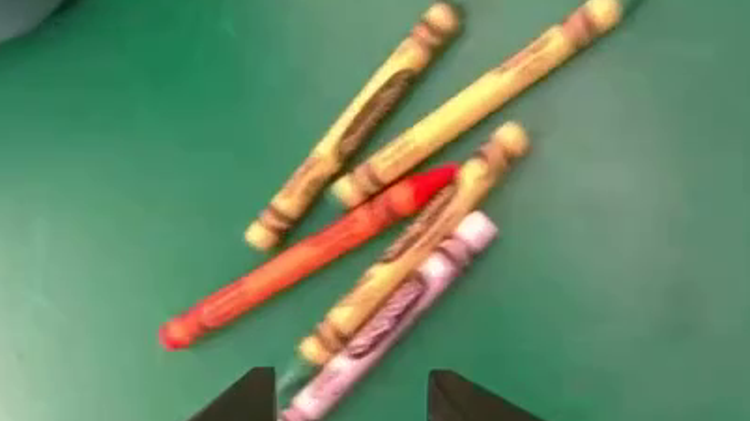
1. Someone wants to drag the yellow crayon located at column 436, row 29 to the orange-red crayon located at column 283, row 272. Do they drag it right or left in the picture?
left
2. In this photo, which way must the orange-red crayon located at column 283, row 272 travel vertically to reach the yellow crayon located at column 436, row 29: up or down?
up
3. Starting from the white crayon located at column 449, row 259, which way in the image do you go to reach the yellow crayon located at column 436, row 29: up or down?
up
